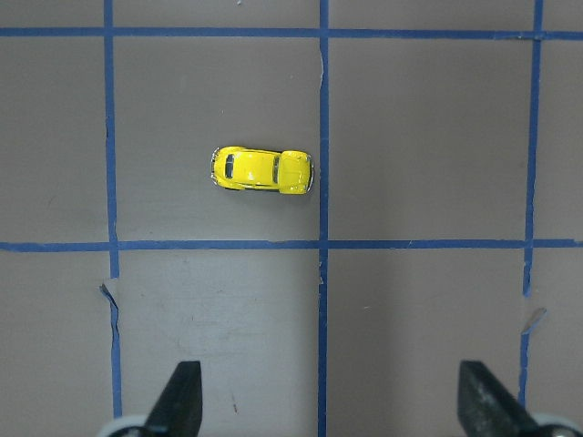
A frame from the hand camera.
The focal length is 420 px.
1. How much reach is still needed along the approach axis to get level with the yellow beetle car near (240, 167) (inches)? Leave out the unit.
11.9
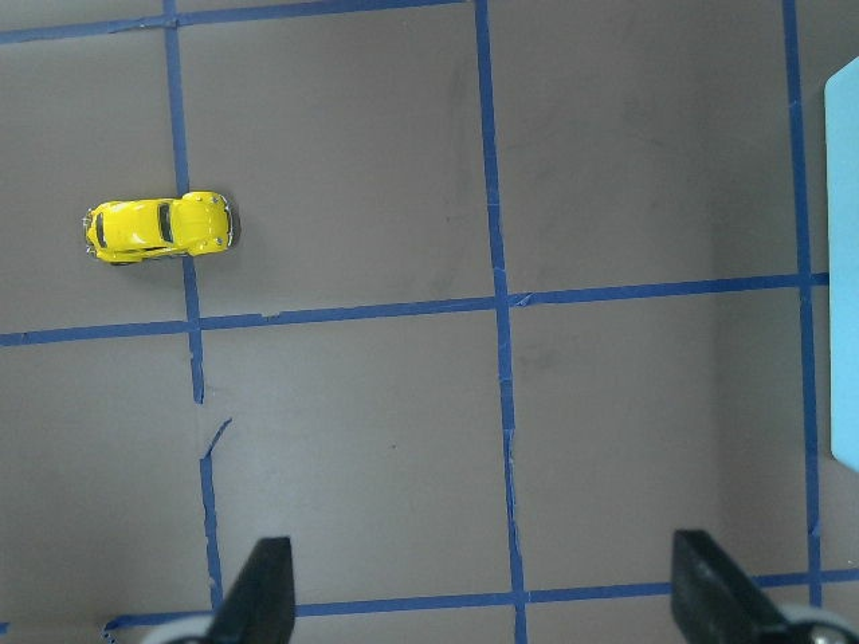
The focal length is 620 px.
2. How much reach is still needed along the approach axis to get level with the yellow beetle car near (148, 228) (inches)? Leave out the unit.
12.2
